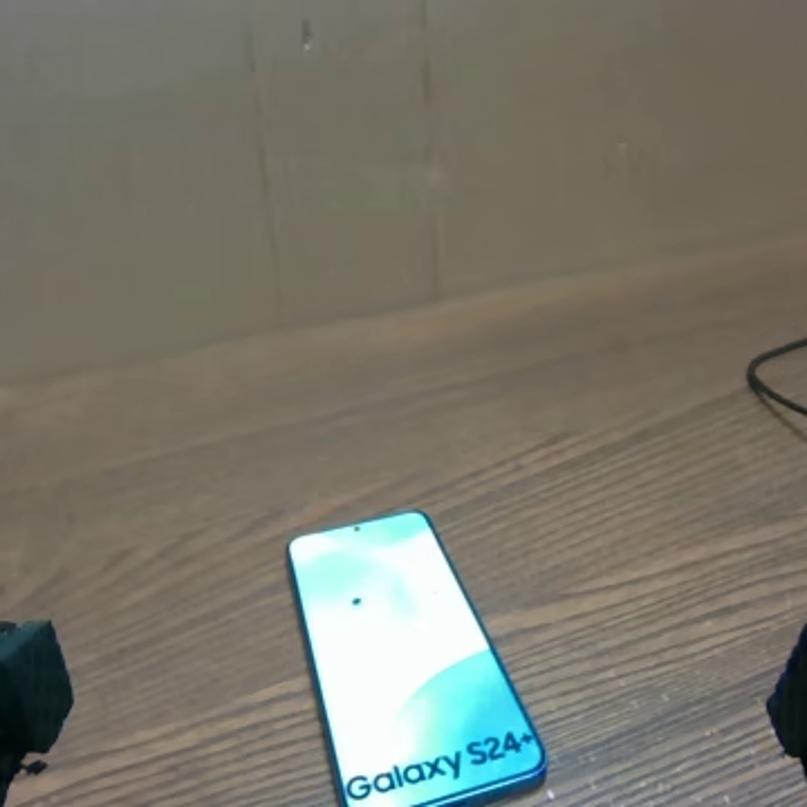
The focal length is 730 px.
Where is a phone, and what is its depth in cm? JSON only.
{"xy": [431, 738], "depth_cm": 26.9}
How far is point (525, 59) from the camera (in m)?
0.61
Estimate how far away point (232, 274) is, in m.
0.60
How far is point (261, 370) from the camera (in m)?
0.57
